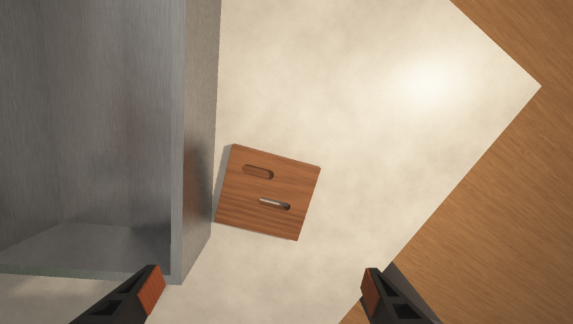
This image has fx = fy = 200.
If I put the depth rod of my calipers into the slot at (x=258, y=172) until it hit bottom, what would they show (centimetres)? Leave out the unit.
0.5
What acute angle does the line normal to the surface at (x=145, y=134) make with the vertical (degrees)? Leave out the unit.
0
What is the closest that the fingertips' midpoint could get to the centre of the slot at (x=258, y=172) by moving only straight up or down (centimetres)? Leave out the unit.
3.0
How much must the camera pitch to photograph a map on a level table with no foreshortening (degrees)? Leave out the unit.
12
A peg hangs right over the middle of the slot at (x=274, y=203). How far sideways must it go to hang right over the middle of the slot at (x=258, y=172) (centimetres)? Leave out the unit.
4.0
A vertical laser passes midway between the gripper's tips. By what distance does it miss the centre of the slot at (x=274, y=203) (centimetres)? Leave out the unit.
1.0
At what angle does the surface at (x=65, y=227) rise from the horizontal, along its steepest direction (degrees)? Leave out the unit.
90
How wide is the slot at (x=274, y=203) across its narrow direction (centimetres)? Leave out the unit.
0.9
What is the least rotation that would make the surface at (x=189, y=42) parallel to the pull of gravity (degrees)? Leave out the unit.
0
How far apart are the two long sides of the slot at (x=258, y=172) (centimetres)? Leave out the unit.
1.1
